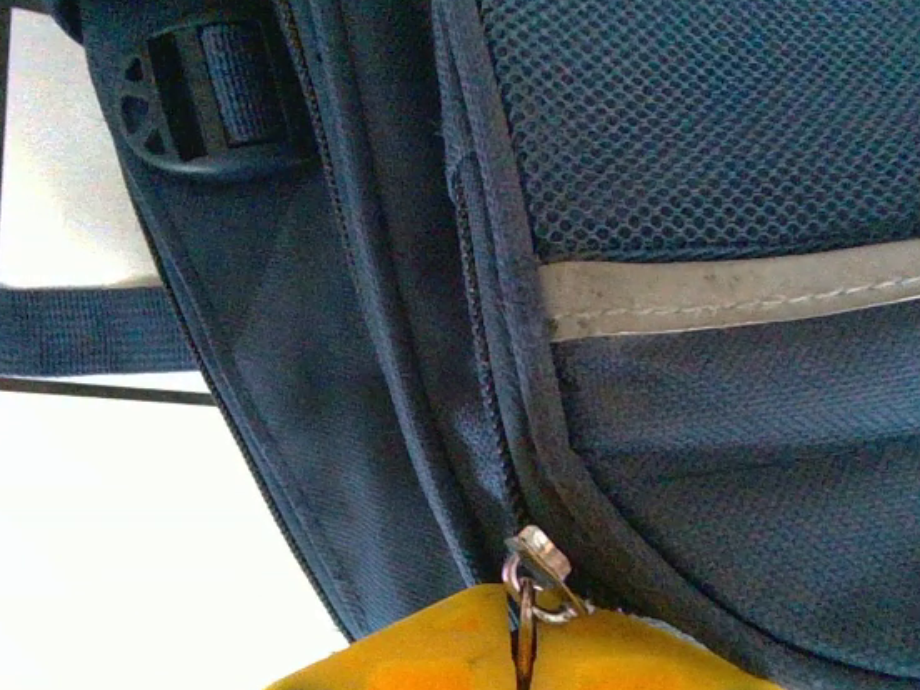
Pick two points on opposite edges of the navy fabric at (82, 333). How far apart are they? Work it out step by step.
Real size ≈ 2.3 cm
Edges: (82, 289), (82, 374)
Size in pixels = 374 − 289 = 85 px
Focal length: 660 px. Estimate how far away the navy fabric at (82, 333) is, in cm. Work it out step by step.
Distance from the camera = focal length × real size / size in pixels = 660 × 2.3 / 85 = 17.9 cm
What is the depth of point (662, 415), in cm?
7.8
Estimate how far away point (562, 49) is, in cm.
8.2
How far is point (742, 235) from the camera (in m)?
0.080
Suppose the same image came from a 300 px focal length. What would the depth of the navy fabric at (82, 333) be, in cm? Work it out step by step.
Distance from the camera = focal length × real size / size in pixels = 300 × 2.3 / 85 = 8.1 cm
